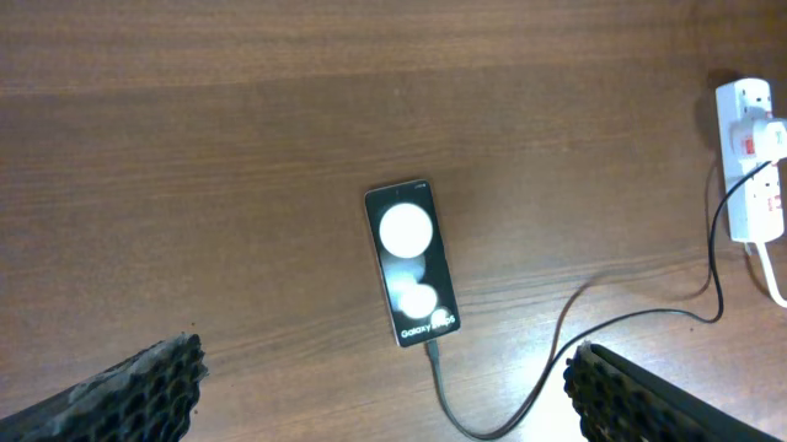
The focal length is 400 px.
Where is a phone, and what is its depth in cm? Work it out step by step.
Pixel: (400, 203)
Edge pixels: (395, 184), (429, 339)
Span in the image = sqrt((429 - 395)**2 + (339 - 184)**2) = 159 px
Real span ~ 16.4 cm
Depth = focal length * real span / span in the image = 400 * 16.4 / 159 = 41.3 cm
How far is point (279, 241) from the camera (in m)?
0.387
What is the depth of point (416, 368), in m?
0.418
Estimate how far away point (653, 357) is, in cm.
49.2
